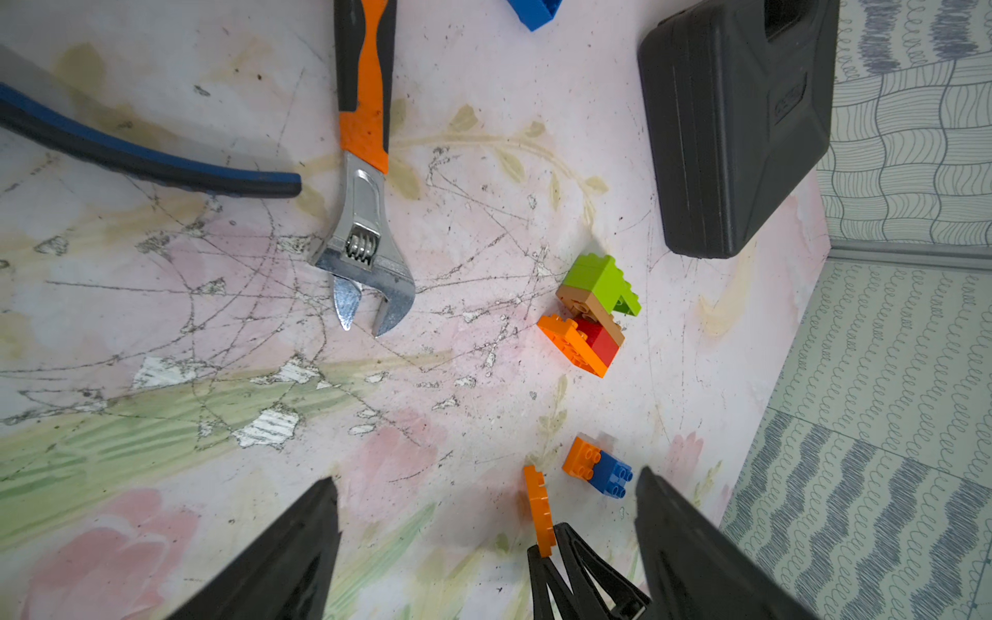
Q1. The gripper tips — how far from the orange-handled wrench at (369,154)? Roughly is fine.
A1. 6 inches

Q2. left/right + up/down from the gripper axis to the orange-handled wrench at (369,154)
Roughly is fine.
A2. left 2 inches; up 3 inches

